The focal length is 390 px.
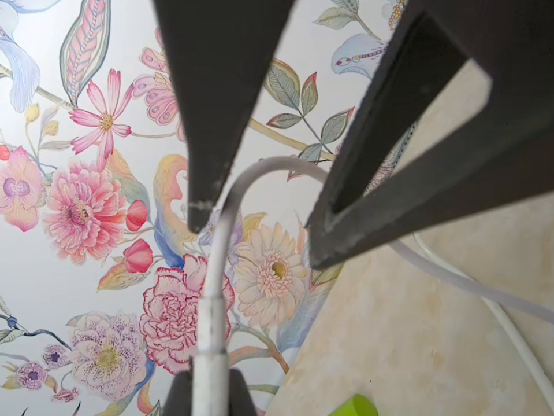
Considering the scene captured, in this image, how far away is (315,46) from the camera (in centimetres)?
51.2

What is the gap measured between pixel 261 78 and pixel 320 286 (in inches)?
21.19

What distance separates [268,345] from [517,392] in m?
0.33

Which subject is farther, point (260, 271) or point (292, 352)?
point (292, 352)

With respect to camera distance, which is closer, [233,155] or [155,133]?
[233,155]

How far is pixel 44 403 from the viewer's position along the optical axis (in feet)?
1.66

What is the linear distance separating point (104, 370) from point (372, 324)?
0.35 m

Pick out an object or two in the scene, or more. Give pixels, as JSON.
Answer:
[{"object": "cable plug", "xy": [208, 411]}]

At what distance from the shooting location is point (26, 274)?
463 millimetres

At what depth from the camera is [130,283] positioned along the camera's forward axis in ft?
1.66

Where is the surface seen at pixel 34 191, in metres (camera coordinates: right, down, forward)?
(-0.307, -0.019, 0.446)

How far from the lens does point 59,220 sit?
0.46 metres

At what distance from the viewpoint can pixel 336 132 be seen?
1.781ft

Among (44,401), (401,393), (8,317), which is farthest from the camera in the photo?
(44,401)

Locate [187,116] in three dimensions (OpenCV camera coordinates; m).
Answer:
(-0.017, -0.016, 0.070)

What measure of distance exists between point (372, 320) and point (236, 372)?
0.39 m

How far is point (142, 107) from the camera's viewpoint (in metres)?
0.46

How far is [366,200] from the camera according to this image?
3.71 inches
